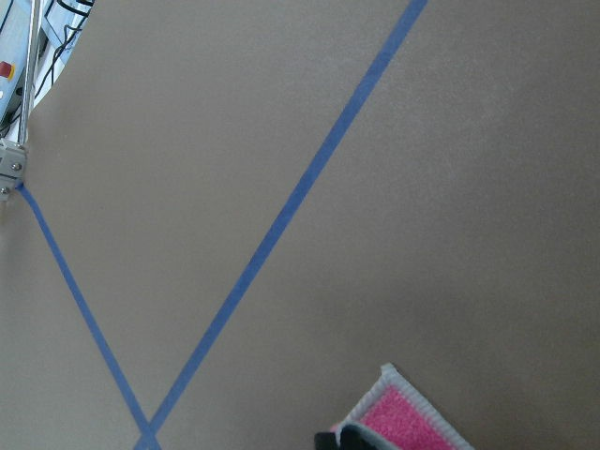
Operator: Would the spot at [361, 380] be farther from the viewpoint than the spot at [170, 20]?
1) No
2) Yes
Robot: 1
Operator: Guess how far the spot at [131, 281] is from the lens.
1) 0.34 metres
2) 0.68 metres
Robot: 1
Operator: I'd like to know the distance between the spot at [230, 42] and the spot at [131, 281].
1) 0.20 metres
2) 0.12 metres
Robot: 1
Operator: camera to the spot at [31, 334] distance pls
1) 0.43 metres
2) 0.13 metres
3) 0.78 metres
4) 0.23 metres
Robot: 1
Operator: Depth difference? the spot at [19, 241] vs. the spot at [123, 312].
1) 0.07 metres
2) 0.15 metres
Robot: 2
Operator: Report the depth value at the spot at [230, 42].
1) 0.51 metres
2) 0.21 metres
3) 0.33 metres
4) 0.14 metres
Robot: 3
Operator: Judging from the image, how far is the spot at [31, 334] from the spot at [123, 312]?
1) 0.27 metres
2) 0.16 metres
Robot: 2
